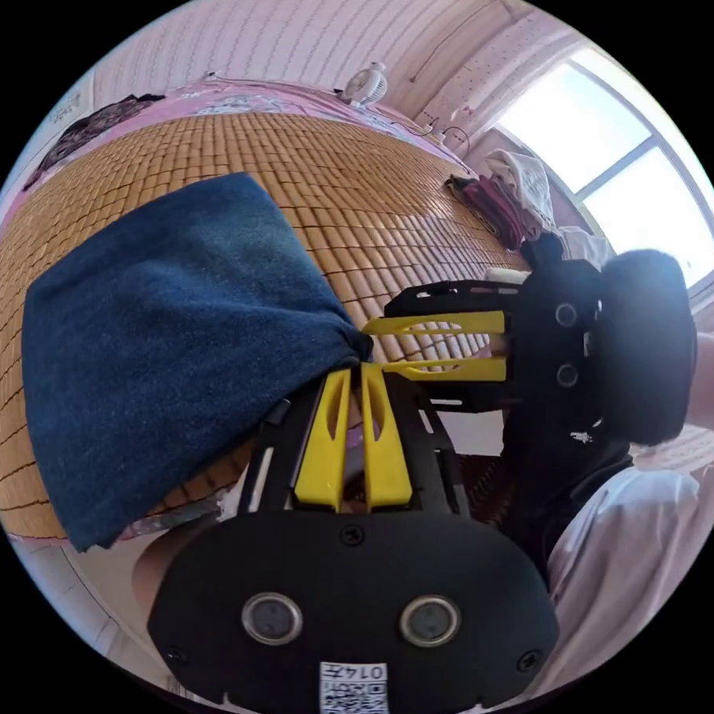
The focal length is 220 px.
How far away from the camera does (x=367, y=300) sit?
0.238 meters

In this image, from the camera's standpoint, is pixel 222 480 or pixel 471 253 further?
pixel 471 253

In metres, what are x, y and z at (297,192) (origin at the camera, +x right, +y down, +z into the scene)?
(-0.086, -0.236, 0.261)

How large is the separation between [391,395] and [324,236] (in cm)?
23.0

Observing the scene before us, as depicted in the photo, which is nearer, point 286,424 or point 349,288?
point 286,424

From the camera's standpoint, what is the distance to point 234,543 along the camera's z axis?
39mm

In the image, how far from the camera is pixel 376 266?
0.867ft

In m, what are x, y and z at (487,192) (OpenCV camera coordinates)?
(0.369, -0.470, 0.465)

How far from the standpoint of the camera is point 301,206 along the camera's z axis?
9.84 inches

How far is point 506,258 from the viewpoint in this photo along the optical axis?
1.668 ft

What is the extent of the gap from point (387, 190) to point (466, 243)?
0.660 feet

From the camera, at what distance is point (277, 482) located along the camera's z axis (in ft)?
0.202

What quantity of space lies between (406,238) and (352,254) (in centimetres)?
12.1

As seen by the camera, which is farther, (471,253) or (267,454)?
(471,253)

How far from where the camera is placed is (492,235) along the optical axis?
52.7 centimetres

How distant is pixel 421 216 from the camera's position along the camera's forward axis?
1.218 ft

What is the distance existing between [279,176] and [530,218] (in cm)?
69.0
